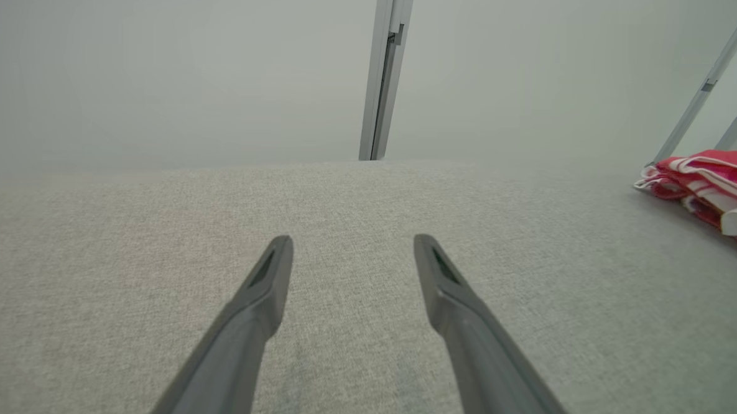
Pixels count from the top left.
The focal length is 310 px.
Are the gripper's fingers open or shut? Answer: Open
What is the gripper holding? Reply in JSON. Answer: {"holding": null}
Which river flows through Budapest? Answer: The Danube flows through Budapest.
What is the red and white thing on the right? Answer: It is a piece of red and white cloth.
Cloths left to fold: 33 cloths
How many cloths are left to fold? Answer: There are 33 cloths left to fold.
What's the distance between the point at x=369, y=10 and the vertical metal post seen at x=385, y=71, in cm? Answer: 10.7
